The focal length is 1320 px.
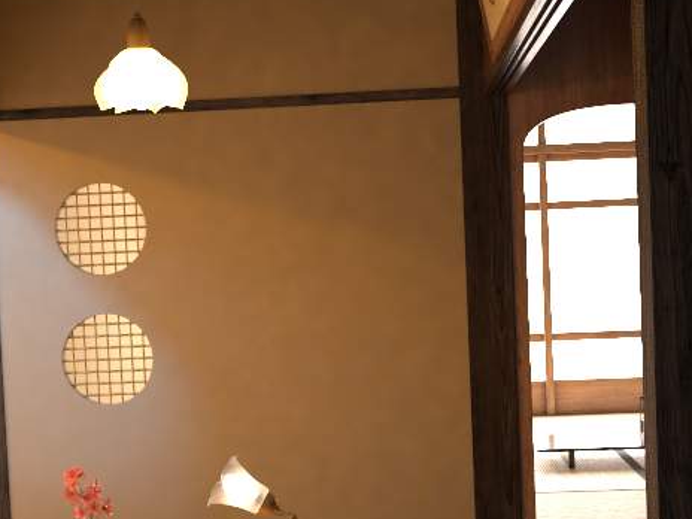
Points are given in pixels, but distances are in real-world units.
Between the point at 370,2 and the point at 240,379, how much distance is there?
5.88 feet

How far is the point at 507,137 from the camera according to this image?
19.4 feet

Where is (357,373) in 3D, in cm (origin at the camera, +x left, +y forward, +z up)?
(-5, 598, -52)

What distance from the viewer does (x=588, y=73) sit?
5918 mm

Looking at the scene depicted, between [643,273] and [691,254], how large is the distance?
10 cm

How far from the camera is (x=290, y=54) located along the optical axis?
598 cm

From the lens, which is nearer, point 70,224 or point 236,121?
point 236,121

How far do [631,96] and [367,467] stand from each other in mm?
2034

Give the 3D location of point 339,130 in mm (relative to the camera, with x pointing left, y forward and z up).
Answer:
(31, 5968, 577)

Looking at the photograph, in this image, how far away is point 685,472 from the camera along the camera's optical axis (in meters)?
2.06

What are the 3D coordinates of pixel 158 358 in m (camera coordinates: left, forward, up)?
(0.86, 6.02, -0.45)

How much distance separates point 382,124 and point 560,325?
28.6ft

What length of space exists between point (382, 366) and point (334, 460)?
0.48 meters

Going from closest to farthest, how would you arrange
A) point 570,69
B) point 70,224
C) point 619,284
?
point 570,69 < point 70,224 < point 619,284

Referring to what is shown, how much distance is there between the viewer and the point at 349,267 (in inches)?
235

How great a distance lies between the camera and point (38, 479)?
19.8 ft

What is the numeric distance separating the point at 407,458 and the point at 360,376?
0.43 meters

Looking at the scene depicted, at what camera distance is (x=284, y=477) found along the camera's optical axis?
600 cm

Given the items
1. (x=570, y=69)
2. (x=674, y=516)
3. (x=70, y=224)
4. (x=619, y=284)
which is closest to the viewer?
(x=674, y=516)

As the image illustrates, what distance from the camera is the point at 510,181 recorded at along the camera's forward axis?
5941 millimetres

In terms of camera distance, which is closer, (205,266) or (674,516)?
(674,516)

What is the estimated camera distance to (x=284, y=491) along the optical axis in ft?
19.7

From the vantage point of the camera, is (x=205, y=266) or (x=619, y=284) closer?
(x=205, y=266)
